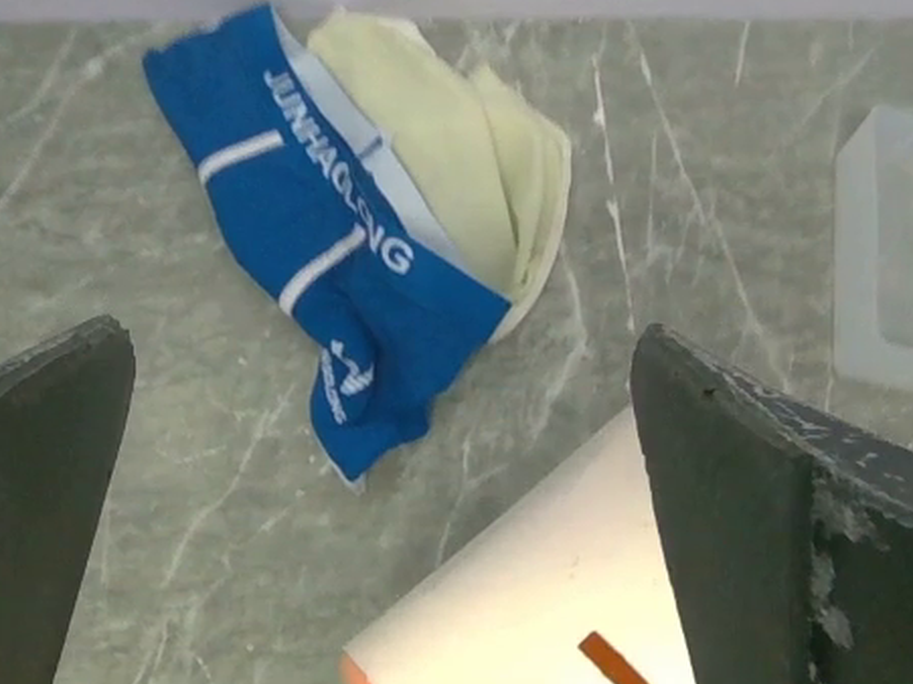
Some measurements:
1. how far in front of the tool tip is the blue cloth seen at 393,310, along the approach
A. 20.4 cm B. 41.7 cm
A
